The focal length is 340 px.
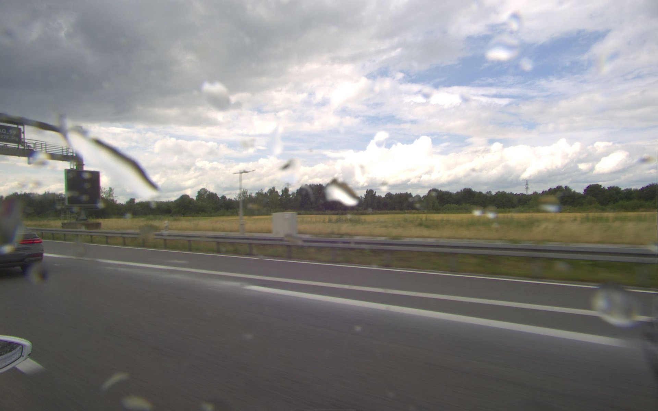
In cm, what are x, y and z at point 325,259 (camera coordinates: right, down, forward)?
(-13, 161, 1170)

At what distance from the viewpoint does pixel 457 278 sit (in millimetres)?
8243

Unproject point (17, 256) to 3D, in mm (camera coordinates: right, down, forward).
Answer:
(-7440, 1028, 8037)

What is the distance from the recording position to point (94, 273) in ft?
30.1

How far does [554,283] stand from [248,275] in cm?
725

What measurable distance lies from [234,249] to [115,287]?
25.0 ft

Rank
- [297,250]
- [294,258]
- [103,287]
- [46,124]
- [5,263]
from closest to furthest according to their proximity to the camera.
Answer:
[103,287] < [5,263] < [294,258] < [297,250] < [46,124]

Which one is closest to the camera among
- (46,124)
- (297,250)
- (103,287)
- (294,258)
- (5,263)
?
(103,287)

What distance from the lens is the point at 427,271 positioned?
9597 mm

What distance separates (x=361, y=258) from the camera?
11.6 meters

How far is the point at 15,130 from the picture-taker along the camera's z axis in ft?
86.5

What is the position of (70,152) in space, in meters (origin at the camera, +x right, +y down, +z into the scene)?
(-22.96, -5.08, 29.79)

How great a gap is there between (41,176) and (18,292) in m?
26.2

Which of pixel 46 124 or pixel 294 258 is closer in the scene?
pixel 294 258

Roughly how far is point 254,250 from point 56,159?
24.6 metres

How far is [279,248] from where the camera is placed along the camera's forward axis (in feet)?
46.2

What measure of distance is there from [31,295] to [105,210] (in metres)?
28.8

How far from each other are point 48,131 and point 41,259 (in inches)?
1026

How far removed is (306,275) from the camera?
868cm

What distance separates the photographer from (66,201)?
28.9 metres

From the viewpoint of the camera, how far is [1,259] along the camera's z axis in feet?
25.6

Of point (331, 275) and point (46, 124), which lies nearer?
point (331, 275)
